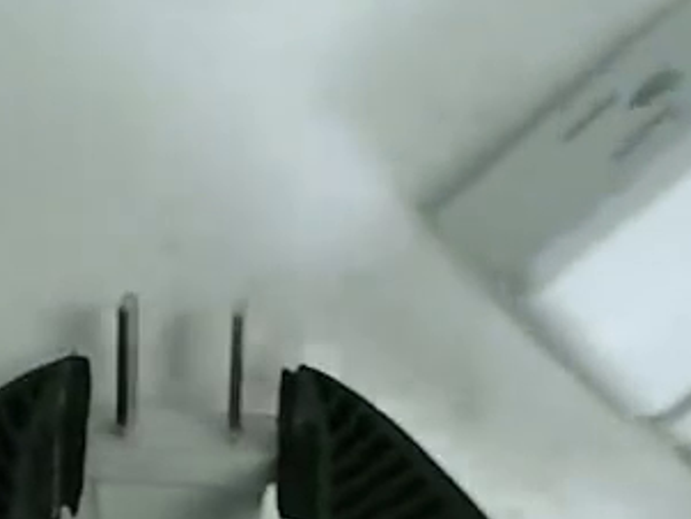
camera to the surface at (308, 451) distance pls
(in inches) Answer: 4.7 in or so.
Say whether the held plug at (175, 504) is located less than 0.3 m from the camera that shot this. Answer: yes
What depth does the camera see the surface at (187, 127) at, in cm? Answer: Roughly 14.1 cm from the viewpoint.
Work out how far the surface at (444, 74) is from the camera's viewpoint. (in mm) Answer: It's roughly 138 mm from the lens.
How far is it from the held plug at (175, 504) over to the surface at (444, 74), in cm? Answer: 6.4 cm or so.
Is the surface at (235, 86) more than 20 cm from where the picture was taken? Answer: no
